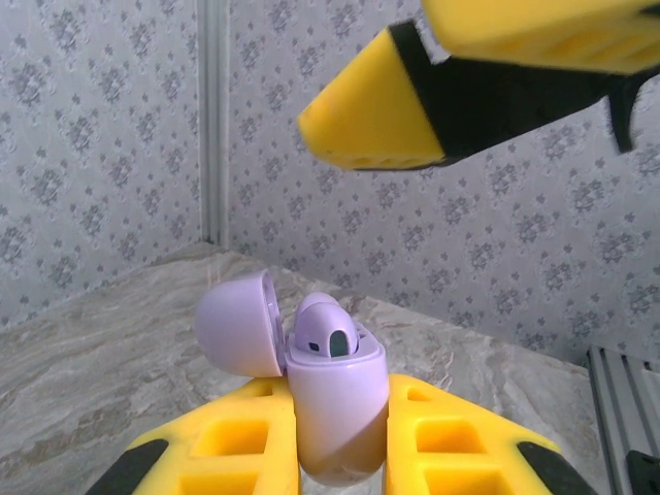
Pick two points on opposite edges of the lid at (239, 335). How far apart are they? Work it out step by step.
Actual size ≈ 1.9 cm
Edges: (230, 281), (246, 376)
Size in pixels = √((246 - 230)² + (376 - 281)²) = 96 px
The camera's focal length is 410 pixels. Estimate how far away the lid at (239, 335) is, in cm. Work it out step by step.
Distance from the camera = focal length × actual size / size in pixels = 410 × 1.9 / 96 = 8.1 cm
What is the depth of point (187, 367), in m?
0.491
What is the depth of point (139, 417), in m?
0.417
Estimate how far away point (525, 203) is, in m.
0.607
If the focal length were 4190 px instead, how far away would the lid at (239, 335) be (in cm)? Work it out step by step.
Distance from the camera = focal length × actual size / size in pixels = 4190 × 1.9 / 96 = 82.9 cm
